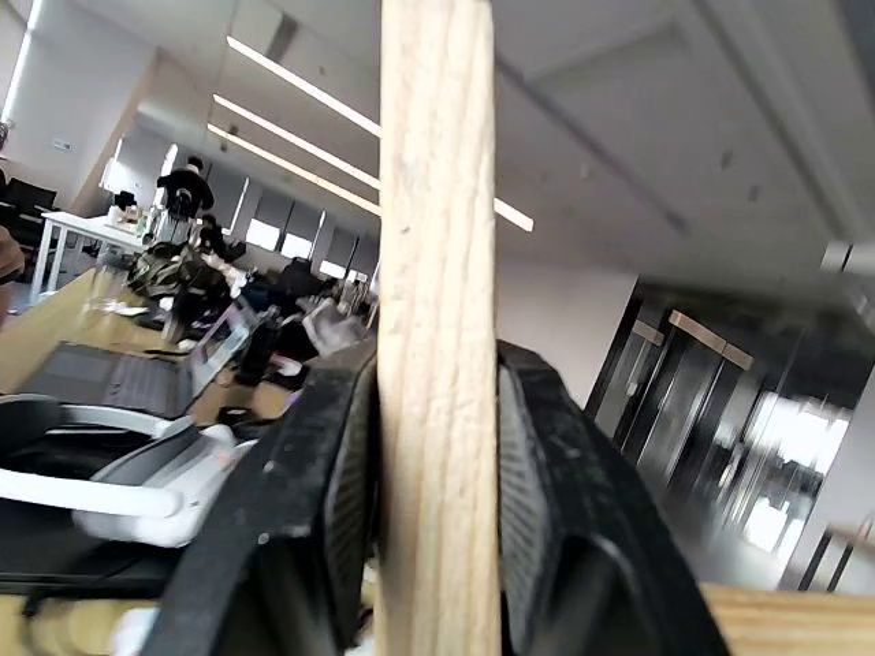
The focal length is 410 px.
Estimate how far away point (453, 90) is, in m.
0.084
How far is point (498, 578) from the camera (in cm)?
7.1
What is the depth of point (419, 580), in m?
0.074
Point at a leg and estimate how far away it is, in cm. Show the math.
Location: (438, 205)
Edges: (379, 328), (494, 328)
Apparent size = 494 - 379 = 115 px
True size ≈ 2.2 cm
Distance from the camera = focal length · true size / apparent size = 410 · 2.2 / 115 = 7.8 cm
